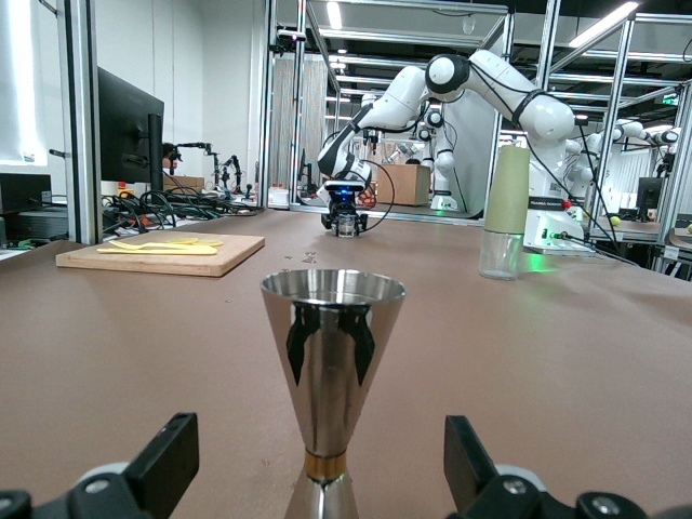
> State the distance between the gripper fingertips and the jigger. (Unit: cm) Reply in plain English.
6.4 cm from the fingertips.
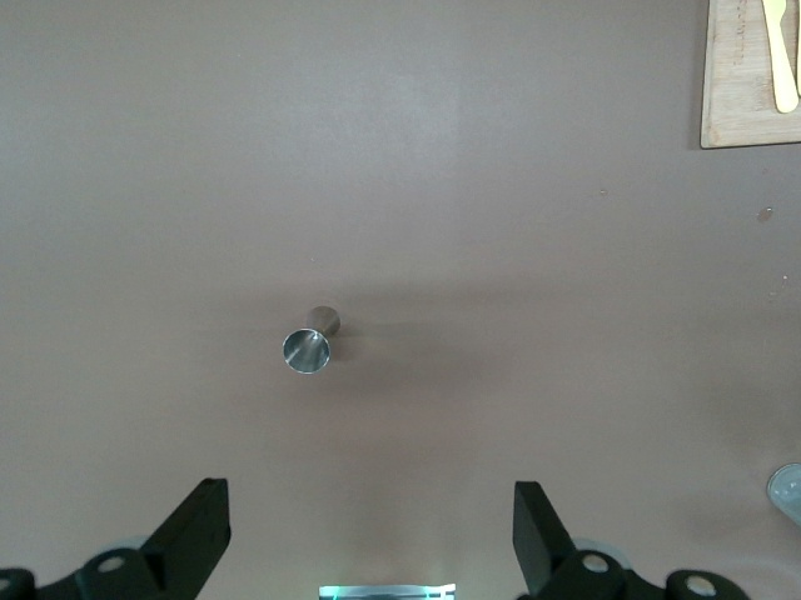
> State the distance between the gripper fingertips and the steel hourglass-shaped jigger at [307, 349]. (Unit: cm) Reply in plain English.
37.3 cm from the fingertips.
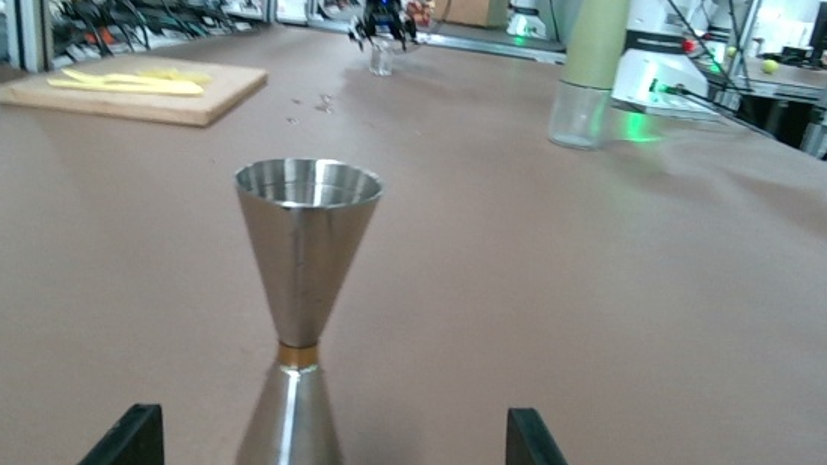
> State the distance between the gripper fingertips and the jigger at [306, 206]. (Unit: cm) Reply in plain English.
6.0 cm from the fingertips.
